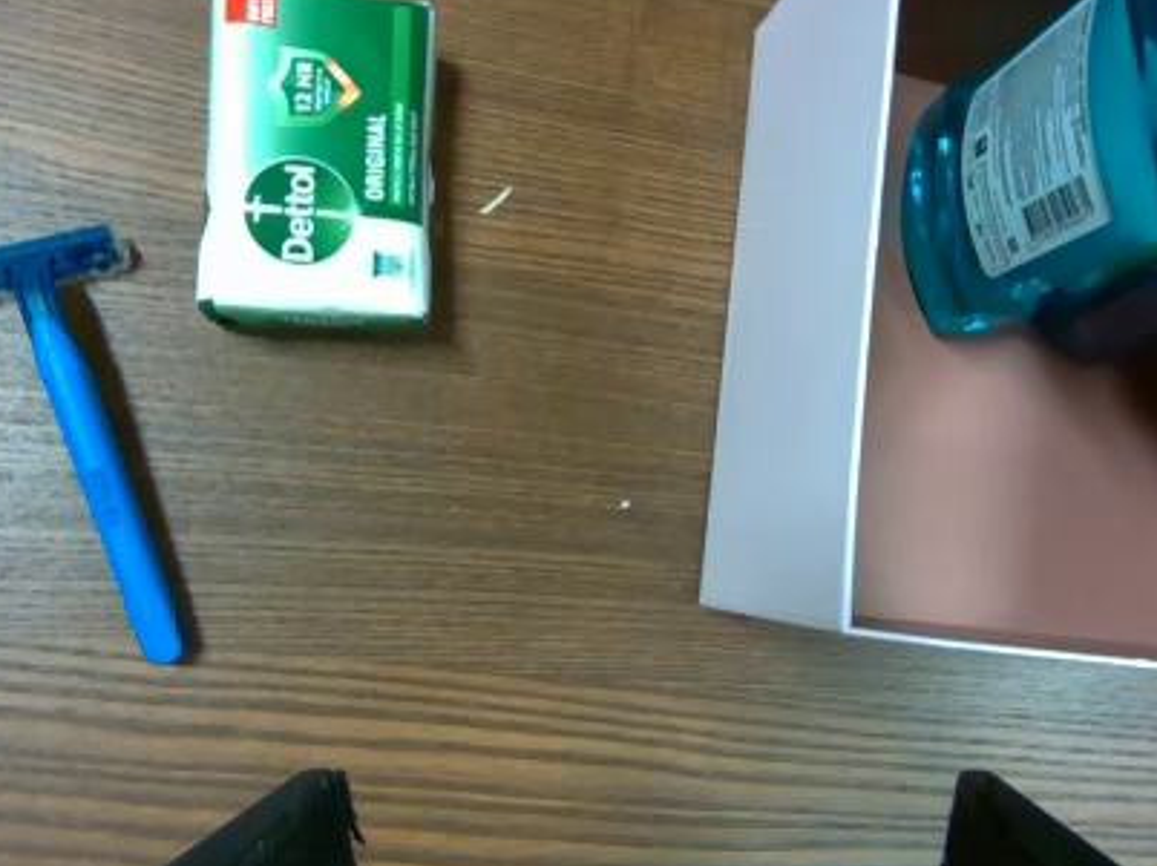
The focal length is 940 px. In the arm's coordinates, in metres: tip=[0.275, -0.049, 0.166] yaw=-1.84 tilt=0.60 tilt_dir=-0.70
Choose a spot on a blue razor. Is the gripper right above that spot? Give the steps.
Blue razor: at (24, 269)
Going straight down, the gripper lands at: (478, 651)
Gap right in the image ≈ -0.116 m
Gap up in the image ≈ 0.098 m
Image right, in the arm's axes = (cos(yaw), sin(yaw)) = (cos(-1.84), sin(-1.84)) = (-0.266, -0.964)
Image up, in the arm's axes = (-sin(yaw), cos(yaw)) = (0.964, -0.266)
Move = gap right * image right + gap up * image up = -0.116 * (-0.266, -0.964) + 0.098 * (0.964, -0.266) = (0.125, 0.086) m
Target = tip + move = (0.275, -0.049) + (0.125, 0.086) = (0.400, 0.037) m
Distance to move = sqrt(0.125^2 + 0.086^2) = 0.152 m
Lined up (within 0.02 m)? 0.152 >= 0.02, so no
